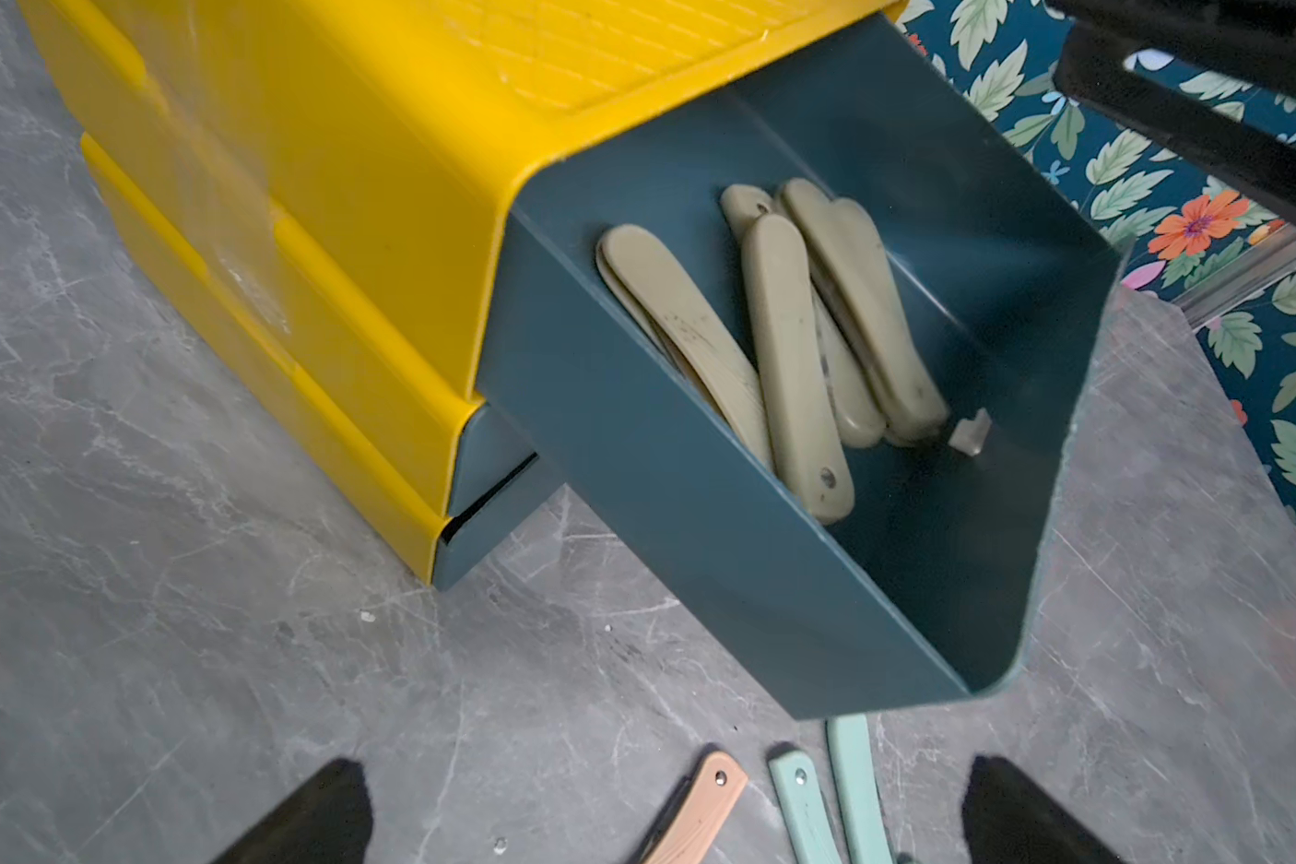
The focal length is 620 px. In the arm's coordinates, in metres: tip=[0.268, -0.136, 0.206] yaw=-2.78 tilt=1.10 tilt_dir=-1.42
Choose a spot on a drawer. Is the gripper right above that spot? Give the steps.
Drawer: at (877, 609)
Going straight down, the gripper lands at: (488, 842)
Gap right in the picture ≈ 0.035 m
Gap up in the picture ≈ 0.026 m
Picture right, in the arm's axes = (cos(yaw), sin(yaw)) = (cos(-2.78), sin(-2.78)) = (-0.935, -0.354)
Picture up, in the arm's axes = (-sin(yaw), cos(yaw)) = (0.354, -0.935)
Move = gap right · picture right + gap up · picture up = 0.035 · (-0.935, -0.354) + 0.026 · (0.354, -0.935) = (-0.024, -0.037) m
Goal = tip + move = (0.268, -0.136) + (-0.024, -0.037) = (0.244, -0.173) m
Distance to move = √((-0.024)² + (-0.037)²) = 0.044 m
Lined up (within 0.02 m)? 0.044 ≥ 0.02, so no
